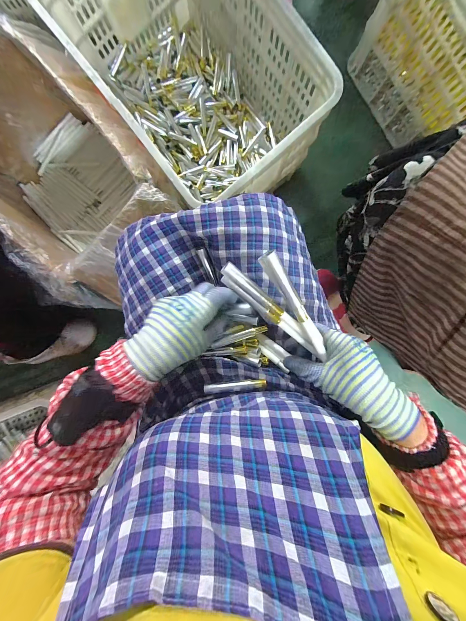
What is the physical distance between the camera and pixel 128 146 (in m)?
0.45

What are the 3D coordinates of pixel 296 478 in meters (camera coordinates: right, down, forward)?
(0.049, 0.129, 0.173)

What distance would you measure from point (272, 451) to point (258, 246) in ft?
0.78

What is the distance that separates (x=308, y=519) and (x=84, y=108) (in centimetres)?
65.1

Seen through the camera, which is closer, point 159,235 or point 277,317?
point 277,317

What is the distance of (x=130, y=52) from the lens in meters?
0.60

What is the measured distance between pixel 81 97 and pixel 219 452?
63.6 cm

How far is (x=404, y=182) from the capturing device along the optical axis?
14.28 inches

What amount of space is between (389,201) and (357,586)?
465 millimetres

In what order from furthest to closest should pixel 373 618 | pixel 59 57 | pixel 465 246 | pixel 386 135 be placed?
pixel 386 135
pixel 59 57
pixel 465 246
pixel 373 618

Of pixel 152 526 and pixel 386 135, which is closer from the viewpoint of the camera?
pixel 152 526

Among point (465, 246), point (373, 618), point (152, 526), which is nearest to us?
point (373, 618)

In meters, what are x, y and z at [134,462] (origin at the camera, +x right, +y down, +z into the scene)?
(-0.088, 0.136, 0.201)

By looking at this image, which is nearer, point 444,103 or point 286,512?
point 286,512

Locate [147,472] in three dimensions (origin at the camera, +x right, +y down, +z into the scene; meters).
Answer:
(-0.072, 0.136, 0.189)

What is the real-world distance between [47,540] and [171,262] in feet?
1.03

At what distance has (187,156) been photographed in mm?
651

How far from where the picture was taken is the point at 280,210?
32.7 cm

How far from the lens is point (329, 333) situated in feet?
0.91

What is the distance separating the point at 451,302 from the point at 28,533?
0.61m

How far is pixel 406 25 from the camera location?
19.72 inches

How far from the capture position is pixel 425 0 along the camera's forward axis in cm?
45.6

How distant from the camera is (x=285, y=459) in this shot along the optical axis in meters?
0.18
